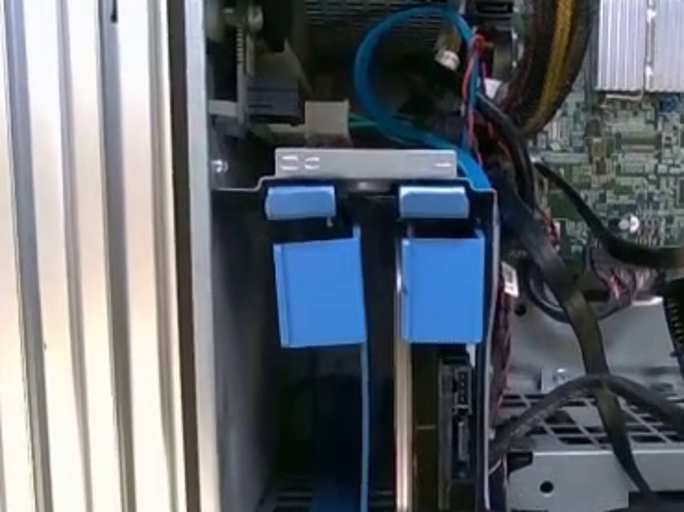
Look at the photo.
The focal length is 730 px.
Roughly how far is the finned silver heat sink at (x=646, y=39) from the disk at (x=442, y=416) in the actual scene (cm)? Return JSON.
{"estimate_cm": 20.0}
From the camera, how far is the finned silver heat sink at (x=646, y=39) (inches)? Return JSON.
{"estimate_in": 11.7}
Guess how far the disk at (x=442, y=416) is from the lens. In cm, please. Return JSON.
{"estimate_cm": 18.6}
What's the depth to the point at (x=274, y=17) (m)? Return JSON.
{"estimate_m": 0.209}
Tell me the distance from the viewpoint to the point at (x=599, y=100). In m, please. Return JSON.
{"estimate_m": 0.307}
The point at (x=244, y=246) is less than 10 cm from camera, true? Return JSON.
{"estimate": false}
